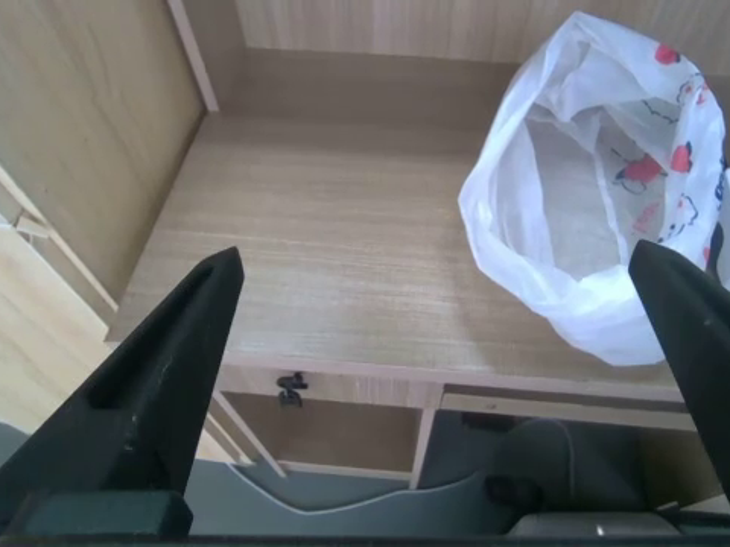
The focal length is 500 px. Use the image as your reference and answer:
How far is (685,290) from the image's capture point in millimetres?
104

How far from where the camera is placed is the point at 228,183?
576 millimetres

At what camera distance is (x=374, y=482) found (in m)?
1.053

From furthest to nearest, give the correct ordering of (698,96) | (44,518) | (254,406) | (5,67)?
(254,406), (698,96), (5,67), (44,518)

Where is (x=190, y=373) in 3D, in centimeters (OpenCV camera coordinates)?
(-3.3, 1.9, 9.8)

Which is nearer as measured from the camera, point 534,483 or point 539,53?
point 539,53

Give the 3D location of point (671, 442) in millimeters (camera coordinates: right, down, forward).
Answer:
(597, 331, 955)

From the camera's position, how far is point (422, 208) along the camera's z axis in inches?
21.70

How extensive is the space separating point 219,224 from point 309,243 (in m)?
0.100

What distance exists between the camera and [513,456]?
1067 millimetres

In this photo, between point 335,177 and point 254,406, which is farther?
point 254,406

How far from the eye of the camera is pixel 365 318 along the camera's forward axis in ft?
1.554

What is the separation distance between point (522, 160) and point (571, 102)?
0.117 m

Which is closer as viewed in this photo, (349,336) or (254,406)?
(349,336)

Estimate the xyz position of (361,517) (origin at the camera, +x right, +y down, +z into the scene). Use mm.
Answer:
(-8, 495, 1017)

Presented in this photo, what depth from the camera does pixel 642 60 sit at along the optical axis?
1.661ft

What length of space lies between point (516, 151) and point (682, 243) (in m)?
0.192

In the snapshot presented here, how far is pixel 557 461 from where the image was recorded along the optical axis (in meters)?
1.058

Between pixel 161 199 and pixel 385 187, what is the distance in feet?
0.834

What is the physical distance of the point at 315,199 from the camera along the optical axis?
0.561 meters

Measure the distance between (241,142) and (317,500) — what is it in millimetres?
757

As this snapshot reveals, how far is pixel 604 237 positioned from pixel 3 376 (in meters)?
0.817

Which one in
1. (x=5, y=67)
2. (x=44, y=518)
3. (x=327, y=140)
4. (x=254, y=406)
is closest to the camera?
(x=44, y=518)
